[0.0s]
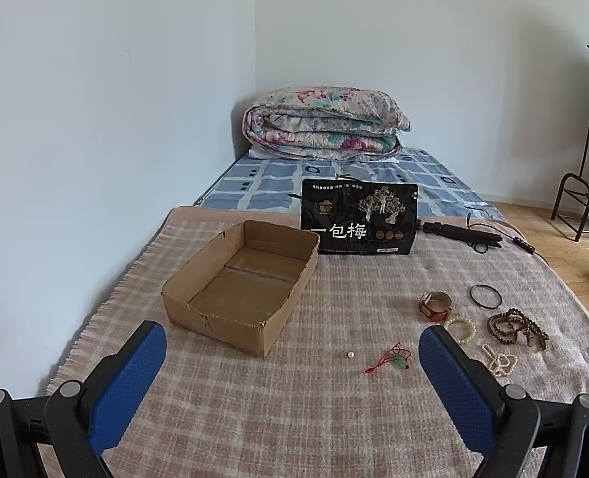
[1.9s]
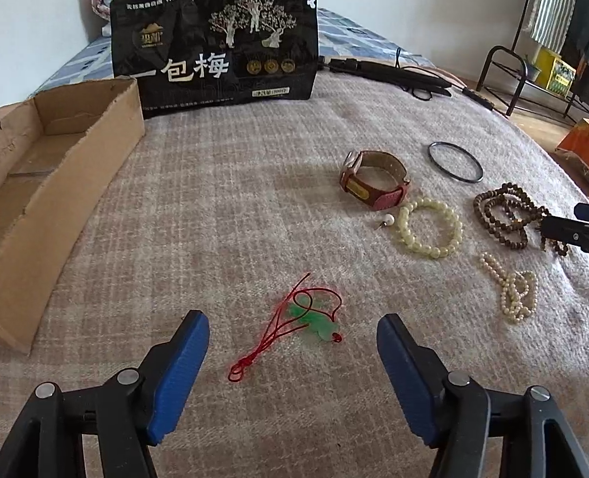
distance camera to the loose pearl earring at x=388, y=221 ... 0.7 feet
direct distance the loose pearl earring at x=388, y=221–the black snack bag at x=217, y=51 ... 0.9 feet
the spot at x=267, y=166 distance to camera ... 0.8 feet
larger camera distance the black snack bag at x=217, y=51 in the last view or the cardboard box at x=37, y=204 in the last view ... the black snack bag
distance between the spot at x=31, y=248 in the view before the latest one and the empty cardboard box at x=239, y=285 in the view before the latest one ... 1.1 feet
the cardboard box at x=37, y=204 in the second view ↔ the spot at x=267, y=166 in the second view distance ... 0.6 feet
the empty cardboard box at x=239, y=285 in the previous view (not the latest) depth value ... 1.7 feet
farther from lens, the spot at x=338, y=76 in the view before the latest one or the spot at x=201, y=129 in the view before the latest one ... the spot at x=338, y=76 in the view before the latest one
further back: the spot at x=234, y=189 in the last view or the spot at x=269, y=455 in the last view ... the spot at x=234, y=189 in the last view
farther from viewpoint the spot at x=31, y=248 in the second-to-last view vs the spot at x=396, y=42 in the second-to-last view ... the spot at x=396, y=42 in the second-to-last view
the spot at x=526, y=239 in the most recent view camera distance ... 0.7 feet
